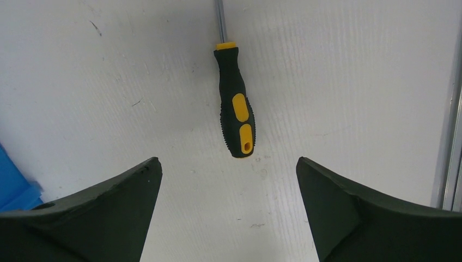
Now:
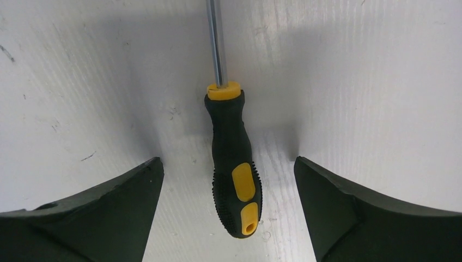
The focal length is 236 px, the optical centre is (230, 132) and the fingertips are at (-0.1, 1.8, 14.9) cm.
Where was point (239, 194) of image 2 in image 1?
[238, 116]
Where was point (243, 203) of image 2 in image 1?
[241, 123]
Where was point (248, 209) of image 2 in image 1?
[244, 129]
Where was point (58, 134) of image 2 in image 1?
[119, 85]
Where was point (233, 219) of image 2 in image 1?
[234, 137]
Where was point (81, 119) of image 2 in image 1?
[135, 74]
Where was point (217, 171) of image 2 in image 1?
[222, 102]
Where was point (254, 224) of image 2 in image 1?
[250, 143]
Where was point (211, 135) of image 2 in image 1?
[218, 77]
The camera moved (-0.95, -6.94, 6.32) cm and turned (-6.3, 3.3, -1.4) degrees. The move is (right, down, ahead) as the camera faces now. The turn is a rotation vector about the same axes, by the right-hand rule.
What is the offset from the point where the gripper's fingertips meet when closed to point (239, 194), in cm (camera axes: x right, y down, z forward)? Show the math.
In image 1: (238, 116)
Lens distortion: small
Without the rotation = (238, 116) rotated by (6.3, -3.3, 1.4) degrees = (225, 90)
Disparity in y = 90 - 194 = -104 px
Pixels from centre = 90 - 132 = -42 px
Depth = (focal length * move down - pixels from centre * move ahead) / disparity = (236 * (-6.94) - (-42) * 6.32) / (-104) = (-1637.84 - (-265.44)) / (-104) = -1372.4 / (-104) = 13.2 cm
Right of the camera = (x - centre x) * depth / focal length = (239 - 230) * 13.2 / 236 = 0.5 cm
Down from the camera = (y - centre y) * depth / focal length = (194 - 132) * 13.2 / 236 = 3.5 cm
From the fingertips = (right, down, depth) - fingertips = (0.5, 3.5, 13.2) - (-0.1, 1.8, 14.9) = (0.6, 1.7, -1.7) cm
Between the fingers? yes
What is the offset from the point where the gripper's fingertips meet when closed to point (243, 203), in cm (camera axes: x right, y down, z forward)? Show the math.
In image 1: (241, 123)
Lens distortion: small
Without the rotation = (241, 123) rotated by (6.3, -3.3, 1.4) degrees = (228, 97)
Disparity in y = 97 - 203 = -106 px
Pixels from centre = 97 - 132 = -35 px
Depth = (focal length * move down - pixels from centre * move ahead) / disparity = (236 * (-6.94) - (-35) * 6.32) / (-106) = (-1637.84 - (-221.2)) / (-106) = -1416.64 / (-106) = 13.4 cm
Right of the camera = (x - centre x) * depth / focal length = (243 - 230) * 13.4 / 236 = 0.7 cm
Down from the camera = (y - centre y) * depth / focal length = (203 - 132) * 13.4 / 236 = 4.0 cm
From the fingertips = (right, down, depth) - fingertips = (0.7, 4.0, 13.4) - (-0.1, 1.8, 14.9) = (0.8, 2.2, -1.5) cm
Between the fingers? maybe
